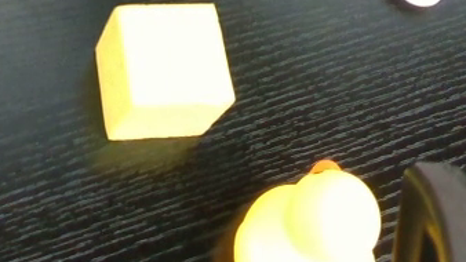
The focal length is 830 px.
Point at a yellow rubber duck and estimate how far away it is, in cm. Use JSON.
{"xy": [309, 251], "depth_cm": 26.1}
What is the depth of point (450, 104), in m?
0.346
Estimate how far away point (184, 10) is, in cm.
28.6
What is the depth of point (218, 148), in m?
0.309
